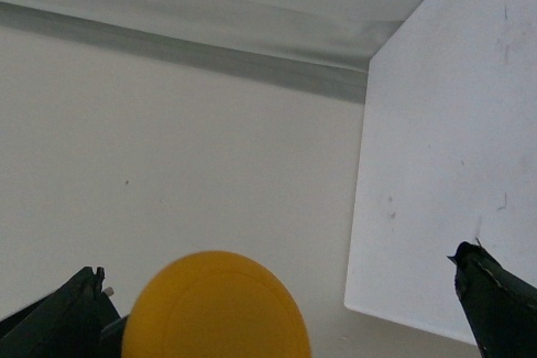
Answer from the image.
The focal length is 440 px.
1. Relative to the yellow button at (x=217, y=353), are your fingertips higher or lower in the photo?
Higher
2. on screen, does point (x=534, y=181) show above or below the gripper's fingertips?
Above
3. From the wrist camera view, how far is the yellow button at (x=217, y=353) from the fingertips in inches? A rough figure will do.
About 1 inch
